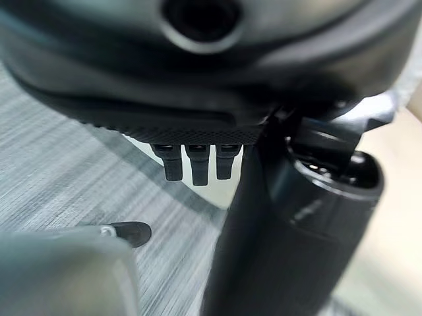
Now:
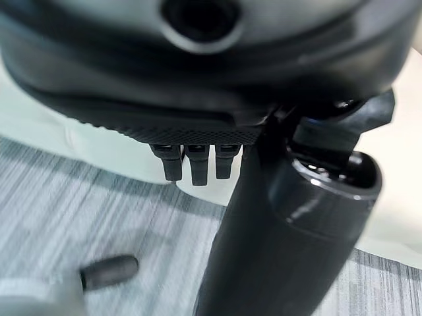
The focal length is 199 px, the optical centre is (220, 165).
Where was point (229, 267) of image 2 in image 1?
on the gripper
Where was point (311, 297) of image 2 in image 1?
on the gripper
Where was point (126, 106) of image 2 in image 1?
on the gripper
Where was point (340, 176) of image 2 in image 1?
on the gripper
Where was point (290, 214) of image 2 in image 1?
on the gripper
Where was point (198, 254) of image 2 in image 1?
hidden
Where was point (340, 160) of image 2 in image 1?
on the gripper
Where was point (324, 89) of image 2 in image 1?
on the gripper
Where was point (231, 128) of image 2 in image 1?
on the gripper
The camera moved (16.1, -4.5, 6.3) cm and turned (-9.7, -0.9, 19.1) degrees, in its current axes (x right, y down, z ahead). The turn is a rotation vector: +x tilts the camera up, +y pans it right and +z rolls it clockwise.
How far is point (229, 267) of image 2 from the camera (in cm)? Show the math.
Match in image 1: it moves with the camera, so can't triangulate
Depth by eye: about 8.0 cm
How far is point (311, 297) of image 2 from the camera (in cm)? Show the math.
Match in image 1: it moves with the camera, so can't triangulate
Depth by eye: about 7.2 cm
